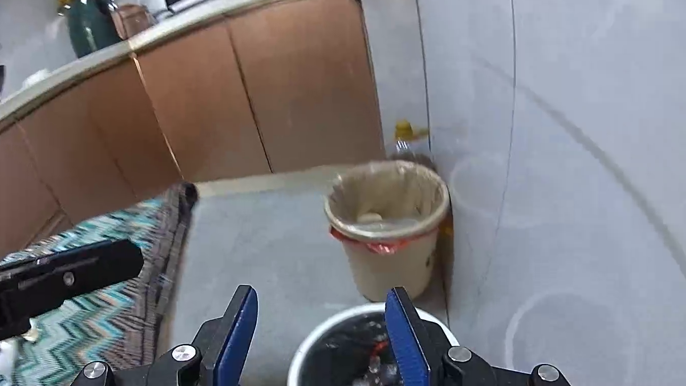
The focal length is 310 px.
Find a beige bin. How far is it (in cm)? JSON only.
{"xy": [385, 211], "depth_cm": 82.3}
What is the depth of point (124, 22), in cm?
98.4
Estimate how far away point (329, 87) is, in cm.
101.1
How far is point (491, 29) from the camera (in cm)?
24.2
